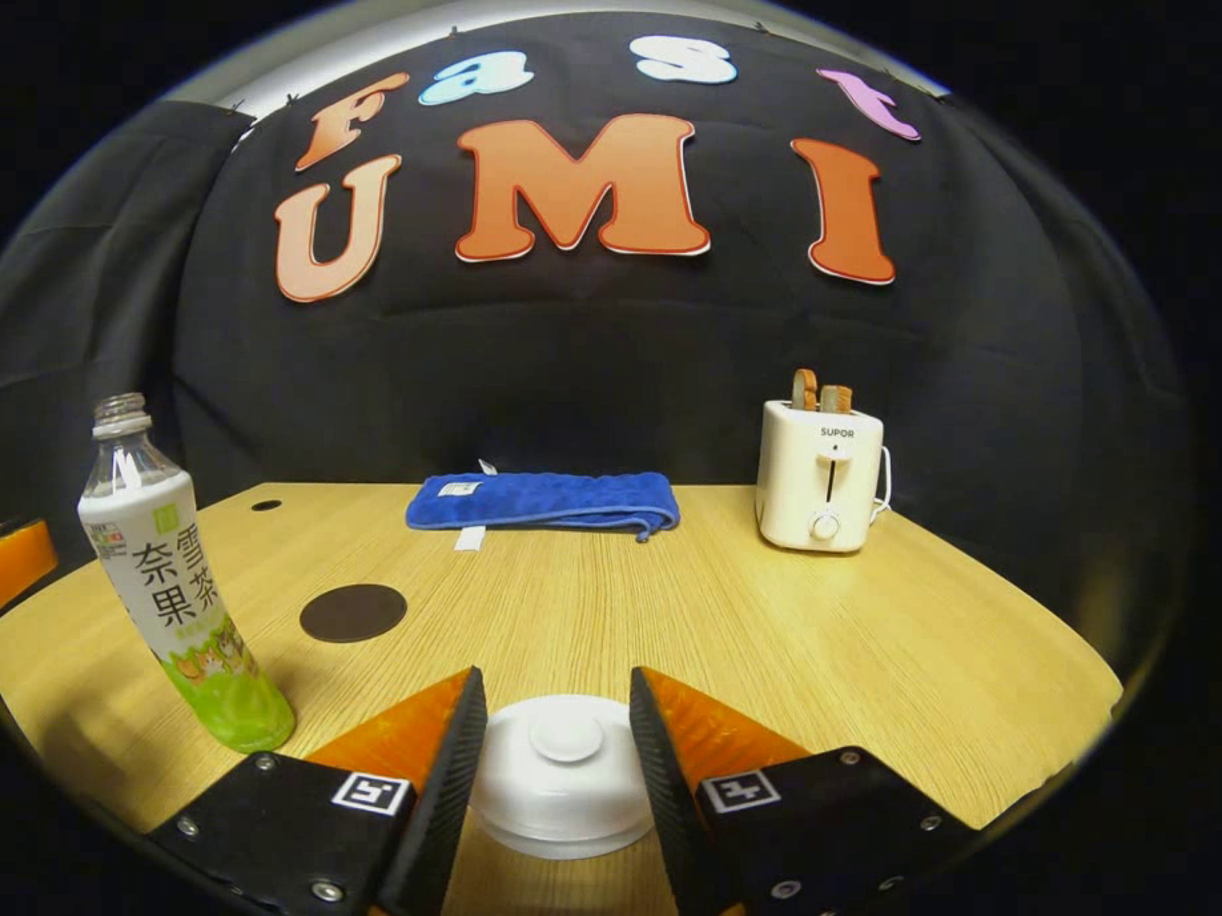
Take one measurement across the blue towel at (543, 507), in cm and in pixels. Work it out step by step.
True size ≈ 38.5 cm
Edges: (407, 507), (676, 507)
Size in the image = 676 - 407 = 269 px
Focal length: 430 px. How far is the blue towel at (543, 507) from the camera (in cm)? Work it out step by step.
Distance = focal length × true size / size in the image = 430 × 38.5 / 269 = 61.5 cm
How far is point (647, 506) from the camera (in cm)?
54.3
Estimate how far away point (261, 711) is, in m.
0.15
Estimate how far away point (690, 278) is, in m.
0.57
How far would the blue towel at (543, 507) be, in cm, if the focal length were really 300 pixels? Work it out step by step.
Distance = focal length × true size / size in the image = 300 × 38.5 / 269 = 42.9 cm
